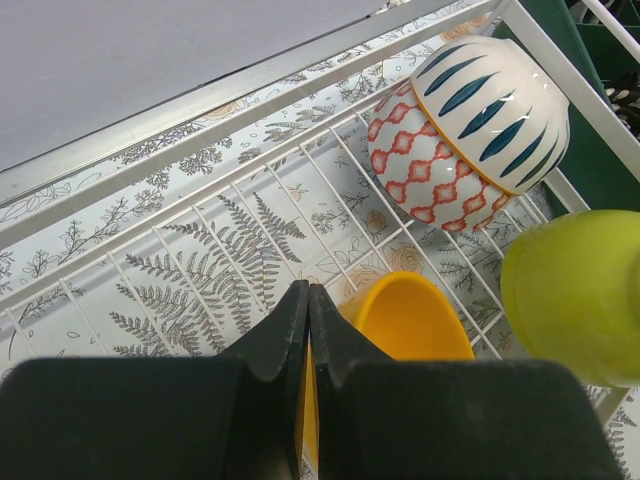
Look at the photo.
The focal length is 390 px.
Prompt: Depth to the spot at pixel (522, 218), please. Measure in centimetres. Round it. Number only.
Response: 34

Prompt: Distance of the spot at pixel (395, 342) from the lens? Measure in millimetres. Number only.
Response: 209

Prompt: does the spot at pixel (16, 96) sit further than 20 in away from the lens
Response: no

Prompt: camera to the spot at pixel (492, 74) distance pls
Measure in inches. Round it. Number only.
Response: 8

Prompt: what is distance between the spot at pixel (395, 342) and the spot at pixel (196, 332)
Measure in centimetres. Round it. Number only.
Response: 12

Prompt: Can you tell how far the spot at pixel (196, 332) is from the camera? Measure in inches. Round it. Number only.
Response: 10

